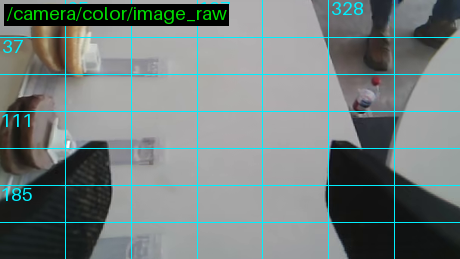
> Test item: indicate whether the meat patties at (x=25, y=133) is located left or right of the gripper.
left
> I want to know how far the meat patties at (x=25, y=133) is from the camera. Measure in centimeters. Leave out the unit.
39.5
